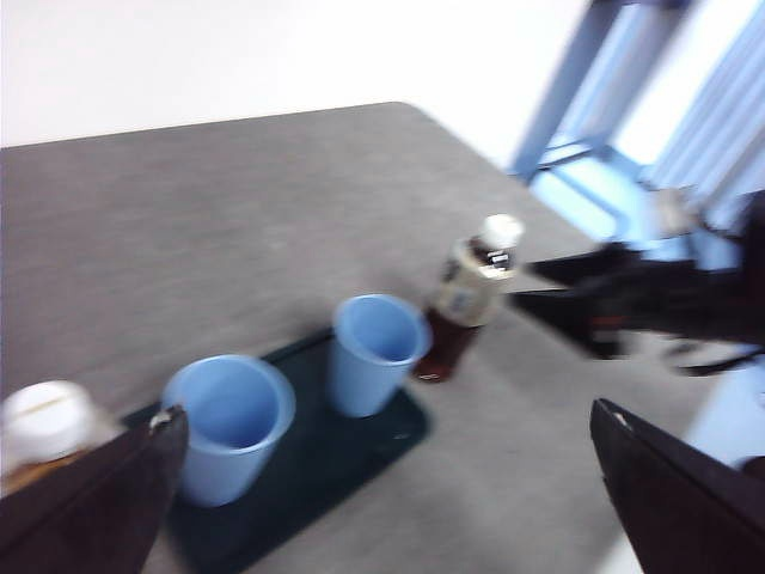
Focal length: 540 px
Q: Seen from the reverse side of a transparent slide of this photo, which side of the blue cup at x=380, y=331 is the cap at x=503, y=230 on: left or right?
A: Left
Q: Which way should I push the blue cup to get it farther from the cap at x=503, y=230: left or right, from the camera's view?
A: Left
